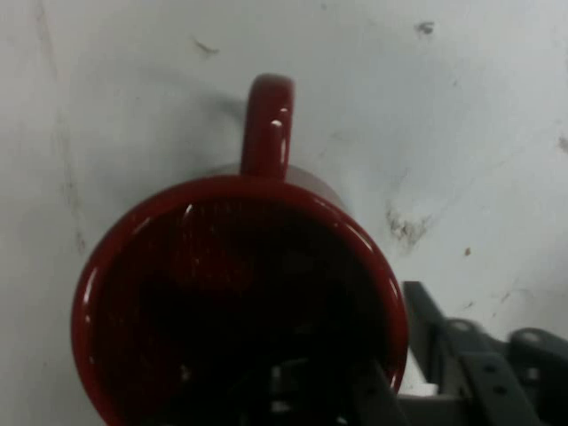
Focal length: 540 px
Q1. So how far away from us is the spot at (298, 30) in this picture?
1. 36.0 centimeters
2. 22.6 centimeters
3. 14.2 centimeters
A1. 2

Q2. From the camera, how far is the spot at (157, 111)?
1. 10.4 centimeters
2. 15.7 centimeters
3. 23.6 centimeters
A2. 3

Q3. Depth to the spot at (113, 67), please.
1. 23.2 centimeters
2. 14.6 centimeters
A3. 1

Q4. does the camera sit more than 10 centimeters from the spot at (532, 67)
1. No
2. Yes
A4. 2

